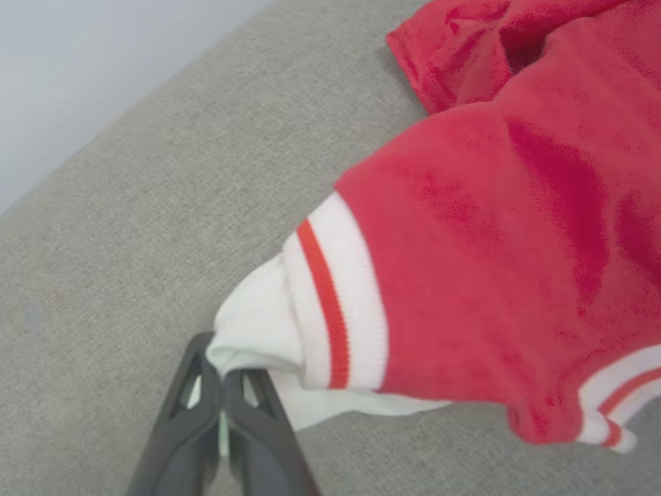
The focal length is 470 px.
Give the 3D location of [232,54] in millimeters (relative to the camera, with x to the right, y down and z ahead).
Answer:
(-71, -142, 339)

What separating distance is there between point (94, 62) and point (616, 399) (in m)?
0.477

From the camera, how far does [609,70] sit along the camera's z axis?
207mm

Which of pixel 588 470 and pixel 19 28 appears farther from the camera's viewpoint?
pixel 19 28

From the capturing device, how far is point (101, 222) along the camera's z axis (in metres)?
0.292

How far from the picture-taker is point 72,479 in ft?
0.719

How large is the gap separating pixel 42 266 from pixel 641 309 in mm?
322

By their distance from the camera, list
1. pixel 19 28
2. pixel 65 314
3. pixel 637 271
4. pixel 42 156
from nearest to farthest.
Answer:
pixel 637 271, pixel 65 314, pixel 19 28, pixel 42 156

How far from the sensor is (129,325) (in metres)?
0.252

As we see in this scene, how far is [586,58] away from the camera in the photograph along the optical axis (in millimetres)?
209

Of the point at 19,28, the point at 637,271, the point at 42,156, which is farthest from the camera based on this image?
the point at 42,156

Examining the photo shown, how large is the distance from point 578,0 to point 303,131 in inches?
5.55

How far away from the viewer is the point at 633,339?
0.198 m

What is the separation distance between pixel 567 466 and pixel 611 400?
3.4 cm

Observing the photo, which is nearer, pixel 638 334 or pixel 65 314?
pixel 638 334

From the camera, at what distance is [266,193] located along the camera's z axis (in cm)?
27.3

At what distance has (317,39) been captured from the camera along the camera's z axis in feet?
1.065

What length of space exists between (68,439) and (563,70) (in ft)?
0.945

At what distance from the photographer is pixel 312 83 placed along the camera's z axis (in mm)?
306

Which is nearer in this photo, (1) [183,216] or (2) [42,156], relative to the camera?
(1) [183,216]

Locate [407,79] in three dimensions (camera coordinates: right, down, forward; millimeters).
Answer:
(42, -97, 288)

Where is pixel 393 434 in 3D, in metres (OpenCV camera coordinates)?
(0.027, 0.083, 0.214)

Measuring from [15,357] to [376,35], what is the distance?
12.11 inches
